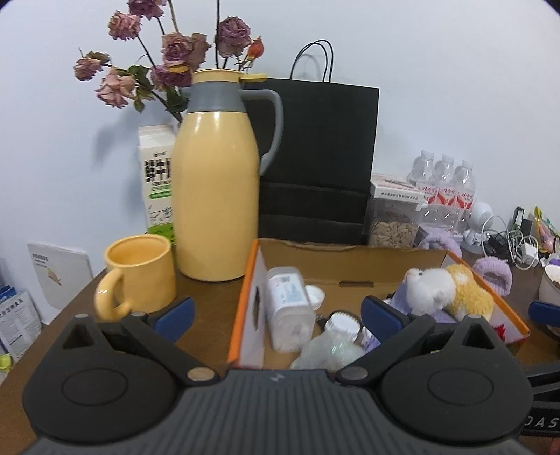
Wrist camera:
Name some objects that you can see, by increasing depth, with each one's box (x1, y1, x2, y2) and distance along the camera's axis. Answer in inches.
- plush toy: [405, 264, 494, 321], 10.6 in
- yellow mug: [94, 234, 176, 321], 11.3 in
- dried pink rose: [162, 32, 194, 67], 11.8 in
- dried pink rose: [95, 68, 135, 108], 12.4 in
- dried pink rose: [216, 16, 251, 58], 12.4 in
- dried pink rose: [185, 33, 211, 72], 13.1 in
- dried pink rose: [73, 57, 102, 81], 13.2 in
- yellow thermos jug: [172, 69, 284, 282], 13.3 in
- dried pink rose: [150, 65, 191, 91], 13.4 in
- open cardboard box: [228, 239, 530, 369], 15.9 in
- milk carton: [139, 125, 175, 244], 16.4 in
- clear water bottle: [454, 160, 476, 210], 20.7 in
- clear water bottle: [430, 155, 457, 206], 20.7 in
- clear water bottle: [406, 150, 437, 201], 21.1 in

